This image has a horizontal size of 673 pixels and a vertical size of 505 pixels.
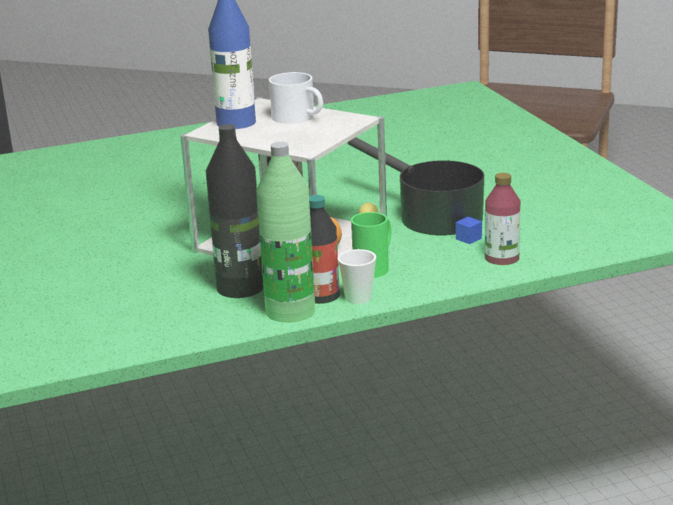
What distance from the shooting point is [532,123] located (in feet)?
9.985

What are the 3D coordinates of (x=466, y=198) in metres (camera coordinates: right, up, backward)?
(0.254, 0.105, -2.443)

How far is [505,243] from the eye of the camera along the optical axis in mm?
2314

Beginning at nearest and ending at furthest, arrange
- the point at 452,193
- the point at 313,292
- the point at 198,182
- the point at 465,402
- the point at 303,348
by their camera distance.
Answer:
1. the point at 313,292
2. the point at 452,193
3. the point at 198,182
4. the point at 465,402
5. the point at 303,348

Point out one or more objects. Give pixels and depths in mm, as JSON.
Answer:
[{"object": "mug", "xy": [373, 238], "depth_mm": 2275}]

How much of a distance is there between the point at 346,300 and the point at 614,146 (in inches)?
105.73

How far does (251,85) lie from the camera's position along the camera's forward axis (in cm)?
235.2

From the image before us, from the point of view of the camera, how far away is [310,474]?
9.343ft

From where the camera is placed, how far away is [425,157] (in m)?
2.862

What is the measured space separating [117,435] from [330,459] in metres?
0.535

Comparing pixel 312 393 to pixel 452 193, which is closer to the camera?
pixel 452 193

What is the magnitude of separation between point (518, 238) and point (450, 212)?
0.173 m

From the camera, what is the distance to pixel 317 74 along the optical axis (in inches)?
218.11

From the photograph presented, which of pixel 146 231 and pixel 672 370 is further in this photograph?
pixel 672 370

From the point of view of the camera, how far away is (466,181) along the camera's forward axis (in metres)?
2.570

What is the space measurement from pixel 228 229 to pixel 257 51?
3508 mm

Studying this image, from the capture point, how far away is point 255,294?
2266 mm

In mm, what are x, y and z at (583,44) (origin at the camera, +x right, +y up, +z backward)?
(745, 627, -3766)
